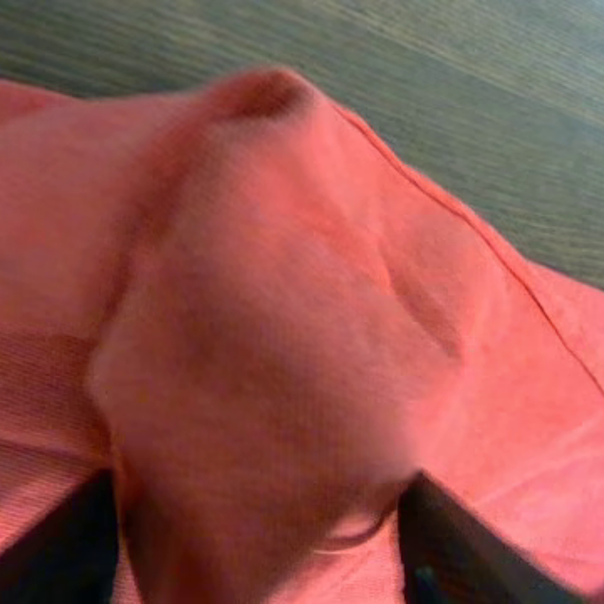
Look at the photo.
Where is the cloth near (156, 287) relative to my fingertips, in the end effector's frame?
20 mm to the left, 25 mm up, 33 mm forward
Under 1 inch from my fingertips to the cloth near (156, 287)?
No
